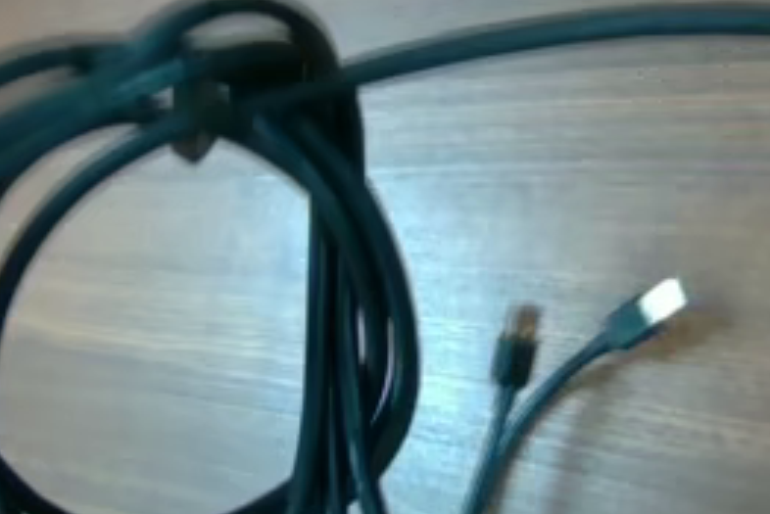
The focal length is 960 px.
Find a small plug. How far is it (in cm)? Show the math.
Location: (639, 318)
Edges: (602, 342), (683, 293)
Size in pixels = sqrt((683 - 602)^2 + (342 - 293)^2) = 95 px
Real size ≈ 3.6 cm
Depth = focal length * real size / size in pixels = 960 * 3.6 / 95 = 36.4 cm
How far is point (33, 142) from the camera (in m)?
0.160
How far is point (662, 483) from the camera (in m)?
0.354
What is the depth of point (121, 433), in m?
0.519
